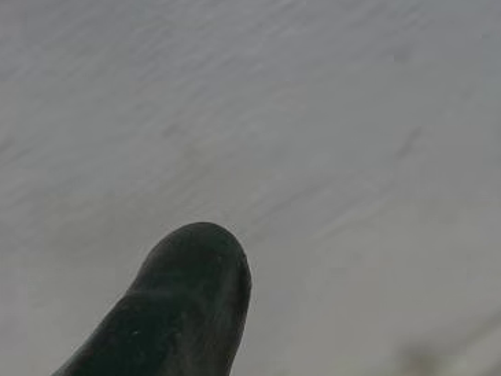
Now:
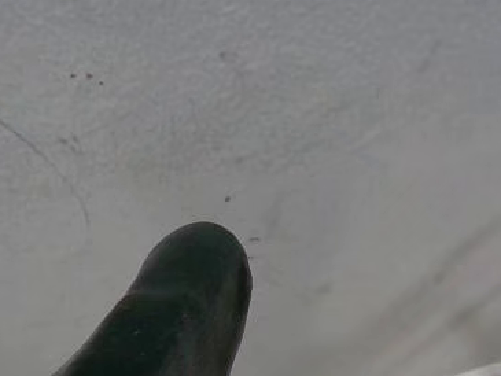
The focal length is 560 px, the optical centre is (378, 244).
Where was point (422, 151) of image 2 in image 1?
[393, 242]
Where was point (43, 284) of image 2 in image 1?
out of view
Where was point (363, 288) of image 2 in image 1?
out of view
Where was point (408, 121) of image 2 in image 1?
[380, 210]
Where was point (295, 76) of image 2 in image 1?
[254, 157]
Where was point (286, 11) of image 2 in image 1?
[246, 88]
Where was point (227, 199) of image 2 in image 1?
hidden
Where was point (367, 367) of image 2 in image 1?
out of view
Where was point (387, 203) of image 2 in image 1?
[353, 293]
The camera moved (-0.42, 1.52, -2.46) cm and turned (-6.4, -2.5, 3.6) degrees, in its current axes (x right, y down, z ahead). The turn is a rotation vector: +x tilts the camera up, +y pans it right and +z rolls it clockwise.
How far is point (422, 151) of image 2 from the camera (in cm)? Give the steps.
Match in image 1: (393, 242)
Lens distortion: small
Without the rotation = (393, 242) rotated by (6.4, 2.5, -3.6) degrees = (416, 177)
Disparity in y = 177 - 151 = 26 px
Pixels from centre = 177 - 244 = -67 px
Depth = (focal length * move down - pixels from centre * move ahead) / disparity = (560 * 1.52 - (-67) * (-2.46)) / 26 = (851.2 - 164.82) / 26 = 686.38 / 26 = 26.4 cm
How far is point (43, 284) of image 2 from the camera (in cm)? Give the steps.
Match in image 1: out of view, so can't triangulate
Depth ≈ 25.5 cm
